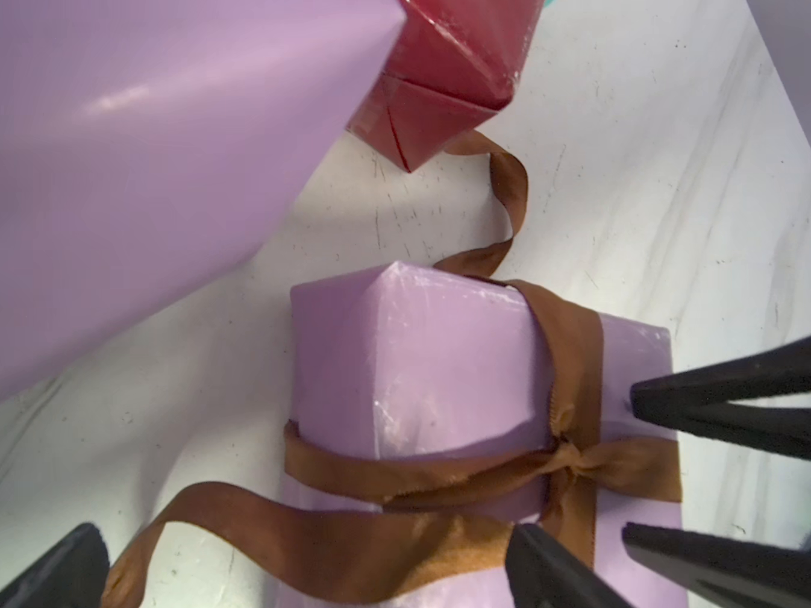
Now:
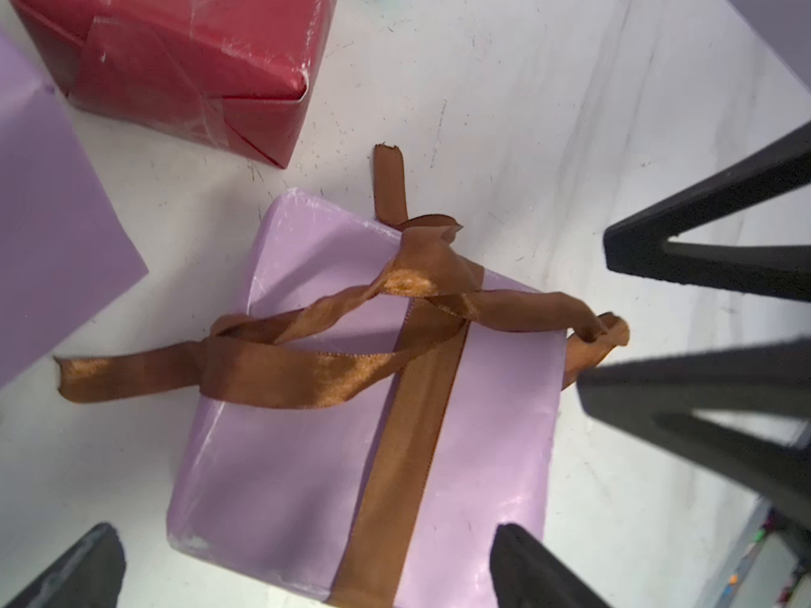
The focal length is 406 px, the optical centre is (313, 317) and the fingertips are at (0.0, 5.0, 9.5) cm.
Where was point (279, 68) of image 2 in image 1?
[489, 69]
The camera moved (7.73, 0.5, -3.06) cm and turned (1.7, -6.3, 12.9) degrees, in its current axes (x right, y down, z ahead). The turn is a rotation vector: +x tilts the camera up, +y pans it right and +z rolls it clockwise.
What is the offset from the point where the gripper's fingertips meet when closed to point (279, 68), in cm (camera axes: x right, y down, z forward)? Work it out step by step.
Same point in image 1: (489, 69)
Lens distortion: small
Corrected for the turn = (489, 69) rotated by (-1.7, 6.3, -12.9) degrees = (479, 35)
Disparity in x = 479 - 279 = 200 px
Pixels from centre = 479 - 313 = 166 px
Depth = (focal length * move right - pixels from centre * move ahead) / disparity = (406 * 7.73 - 166 * (-3.06)) / 200 = (3138.38 - (-507.96)) / 200 = 3646.34 / 200 = 18.2 cm
Right of the camera ~ -1.5 cm
Down from the camera ~ -10.4 cm
Offset = (right, down, depth) - fingertips = (-1.5, -10.4, 18.2) - (0.0, 5.0, 9.5) = (-1.5, -15.4, 8.7) cm
Between the fingers? no
